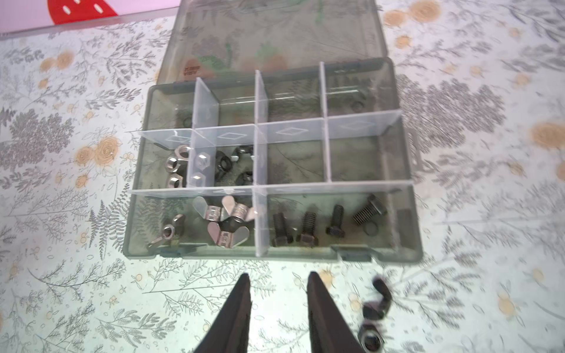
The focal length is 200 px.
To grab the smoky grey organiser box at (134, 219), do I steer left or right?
Left.
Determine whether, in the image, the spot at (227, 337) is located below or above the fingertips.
Below.
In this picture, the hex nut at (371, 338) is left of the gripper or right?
Right.
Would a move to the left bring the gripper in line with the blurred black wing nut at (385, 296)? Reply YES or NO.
NO.
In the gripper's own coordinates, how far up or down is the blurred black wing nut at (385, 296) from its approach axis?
10cm down.
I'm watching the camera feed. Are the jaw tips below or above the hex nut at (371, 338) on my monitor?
Above.
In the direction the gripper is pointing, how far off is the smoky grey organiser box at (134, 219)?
12cm.
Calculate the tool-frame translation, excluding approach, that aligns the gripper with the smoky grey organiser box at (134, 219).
16cm left; 6cm down.
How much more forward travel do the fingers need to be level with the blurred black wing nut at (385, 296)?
6cm.
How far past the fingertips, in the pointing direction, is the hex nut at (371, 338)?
4cm.
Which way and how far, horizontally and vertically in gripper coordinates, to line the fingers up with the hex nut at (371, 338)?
9cm right; 14cm down.
